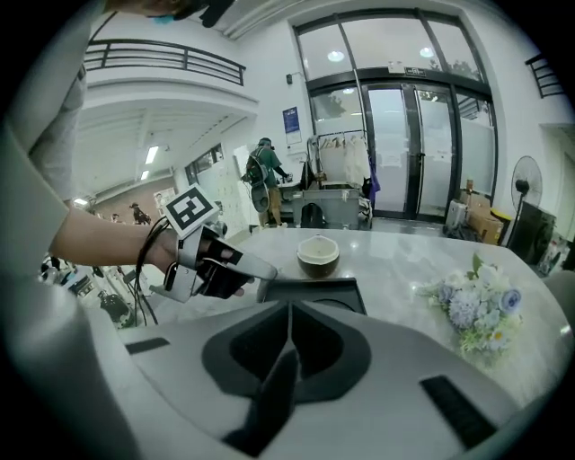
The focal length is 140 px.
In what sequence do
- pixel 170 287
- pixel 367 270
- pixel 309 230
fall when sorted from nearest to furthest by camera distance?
pixel 170 287 → pixel 367 270 → pixel 309 230

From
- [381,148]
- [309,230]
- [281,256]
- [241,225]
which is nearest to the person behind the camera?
[281,256]

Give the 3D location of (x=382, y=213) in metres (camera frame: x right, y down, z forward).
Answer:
(1.747, -0.386, 2.274)

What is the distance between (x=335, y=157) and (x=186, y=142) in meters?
4.21

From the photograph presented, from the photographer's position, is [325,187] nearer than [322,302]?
No

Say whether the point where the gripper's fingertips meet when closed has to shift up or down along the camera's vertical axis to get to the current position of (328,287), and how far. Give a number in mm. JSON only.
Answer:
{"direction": "down", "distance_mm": 25}

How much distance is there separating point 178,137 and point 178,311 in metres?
4.43

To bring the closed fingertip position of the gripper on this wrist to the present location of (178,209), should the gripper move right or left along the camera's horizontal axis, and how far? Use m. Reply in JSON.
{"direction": "left", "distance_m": 0.144}

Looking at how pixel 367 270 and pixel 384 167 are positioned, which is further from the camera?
pixel 384 167

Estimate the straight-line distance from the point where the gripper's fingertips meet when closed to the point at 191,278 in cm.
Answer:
13.3

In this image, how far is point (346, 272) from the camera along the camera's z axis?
11.97 inches

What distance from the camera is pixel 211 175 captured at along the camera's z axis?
3805 millimetres

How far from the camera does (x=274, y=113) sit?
82.31 inches

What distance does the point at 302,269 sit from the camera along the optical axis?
339 mm

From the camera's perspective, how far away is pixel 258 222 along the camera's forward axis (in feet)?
9.70

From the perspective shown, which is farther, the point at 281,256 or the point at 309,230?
the point at 309,230

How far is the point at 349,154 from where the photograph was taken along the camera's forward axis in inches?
75.08

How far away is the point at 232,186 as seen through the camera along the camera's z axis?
9.419ft

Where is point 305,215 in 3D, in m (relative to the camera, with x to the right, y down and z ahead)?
(0.230, -0.272, 1.975)

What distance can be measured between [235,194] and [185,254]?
314.0 cm

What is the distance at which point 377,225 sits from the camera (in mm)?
2084

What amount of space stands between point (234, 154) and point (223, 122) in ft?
3.81

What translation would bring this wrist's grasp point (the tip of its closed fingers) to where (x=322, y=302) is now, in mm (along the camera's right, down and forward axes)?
(50, 40, 63)

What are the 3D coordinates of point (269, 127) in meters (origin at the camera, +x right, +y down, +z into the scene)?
(-0.402, -2.106, 2.254)

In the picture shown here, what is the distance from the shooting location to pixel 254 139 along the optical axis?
252.7 cm

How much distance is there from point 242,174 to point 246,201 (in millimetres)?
596

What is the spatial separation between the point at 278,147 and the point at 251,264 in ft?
9.13
